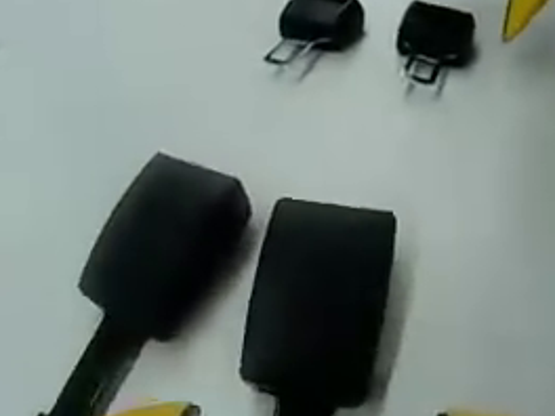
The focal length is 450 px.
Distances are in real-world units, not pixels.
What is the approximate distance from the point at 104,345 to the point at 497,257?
0.574ft

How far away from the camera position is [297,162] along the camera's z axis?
0.226 m

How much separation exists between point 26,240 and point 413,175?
0.205 metres

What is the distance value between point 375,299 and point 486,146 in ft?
0.418

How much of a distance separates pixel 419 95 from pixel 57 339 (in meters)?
0.234

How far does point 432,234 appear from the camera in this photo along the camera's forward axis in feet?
0.631

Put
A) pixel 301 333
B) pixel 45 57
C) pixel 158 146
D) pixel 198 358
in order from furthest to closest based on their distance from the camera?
pixel 45 57
pixel 158 146
pixel 198 358
pixel 301 333

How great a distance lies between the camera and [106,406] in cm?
15.7

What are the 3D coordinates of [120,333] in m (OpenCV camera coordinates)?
(-0.067, 0.053, 0.176)

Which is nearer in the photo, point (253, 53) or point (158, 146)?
point (158, 146)

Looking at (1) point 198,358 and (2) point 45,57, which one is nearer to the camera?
(1) point 198,358

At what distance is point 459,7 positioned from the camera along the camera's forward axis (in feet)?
1.040

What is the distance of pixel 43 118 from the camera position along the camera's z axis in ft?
0.901

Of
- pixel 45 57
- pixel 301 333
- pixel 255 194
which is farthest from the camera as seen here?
pixel 45 57

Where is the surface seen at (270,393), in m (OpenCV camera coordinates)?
(-0.003, 0.069, 0.155)

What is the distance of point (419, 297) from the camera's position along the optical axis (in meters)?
0.175

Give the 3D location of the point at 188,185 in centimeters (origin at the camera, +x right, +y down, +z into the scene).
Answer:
(-3.8, -0.9, 18.6)

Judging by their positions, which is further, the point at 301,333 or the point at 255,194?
the point at 255,194

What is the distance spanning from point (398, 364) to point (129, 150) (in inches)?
7.16

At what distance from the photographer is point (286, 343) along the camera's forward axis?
0.473ft

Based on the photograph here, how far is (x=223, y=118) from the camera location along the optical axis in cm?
25.3

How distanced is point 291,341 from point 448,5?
306mm

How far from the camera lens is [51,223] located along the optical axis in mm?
218
